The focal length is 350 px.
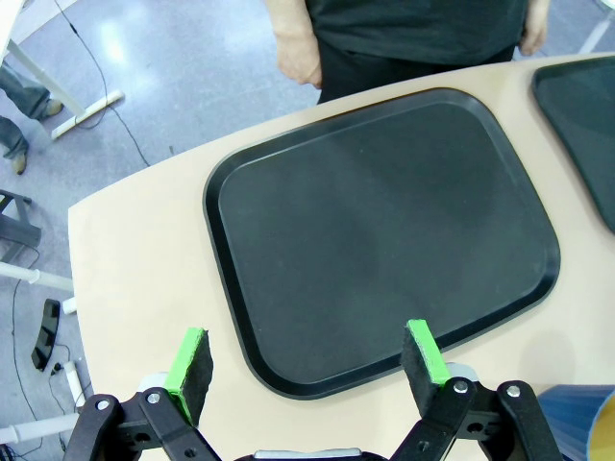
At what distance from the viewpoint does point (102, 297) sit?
1.138 feet

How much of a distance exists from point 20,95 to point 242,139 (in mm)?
1922

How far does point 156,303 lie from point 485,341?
0.339 metres

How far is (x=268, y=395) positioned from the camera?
306 mm

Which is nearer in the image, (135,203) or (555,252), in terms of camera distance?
(555,252)

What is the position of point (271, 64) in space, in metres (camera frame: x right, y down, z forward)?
(-0.163, -0.796, 1.480)

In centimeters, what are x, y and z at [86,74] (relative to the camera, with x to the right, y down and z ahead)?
(-131.8, -97.0, 163.3)

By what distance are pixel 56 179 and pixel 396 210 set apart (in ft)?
5.905

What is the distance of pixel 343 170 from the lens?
35.7cm

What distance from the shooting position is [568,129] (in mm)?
350

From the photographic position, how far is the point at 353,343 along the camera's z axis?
1.019 feet

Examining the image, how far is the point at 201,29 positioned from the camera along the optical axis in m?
1.606

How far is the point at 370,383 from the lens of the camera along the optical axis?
301 millimetres

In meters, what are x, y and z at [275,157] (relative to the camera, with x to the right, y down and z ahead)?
(-0.034, -0.085, 0.368)

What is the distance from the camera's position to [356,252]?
1.093ft

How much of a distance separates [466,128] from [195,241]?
32.9 cm

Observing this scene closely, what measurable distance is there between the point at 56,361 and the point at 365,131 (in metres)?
1.578

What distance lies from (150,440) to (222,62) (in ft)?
5.672

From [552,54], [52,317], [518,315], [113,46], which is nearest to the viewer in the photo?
[518,315]

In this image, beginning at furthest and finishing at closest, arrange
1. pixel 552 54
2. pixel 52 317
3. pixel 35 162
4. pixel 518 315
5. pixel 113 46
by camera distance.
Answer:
1. pixel 113 46
2. pixel 35 162
3. pixel 552 54
4. pixel 52 317
5. pixel 518 315

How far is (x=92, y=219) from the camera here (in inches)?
14.72

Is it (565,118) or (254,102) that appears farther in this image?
(254,102)
